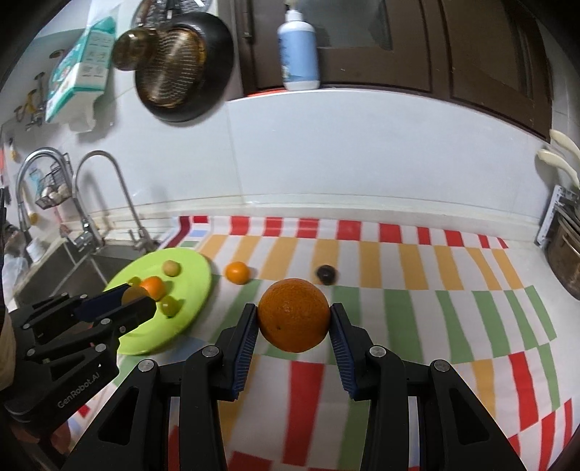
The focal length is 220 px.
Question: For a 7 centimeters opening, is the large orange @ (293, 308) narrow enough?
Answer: Yes.

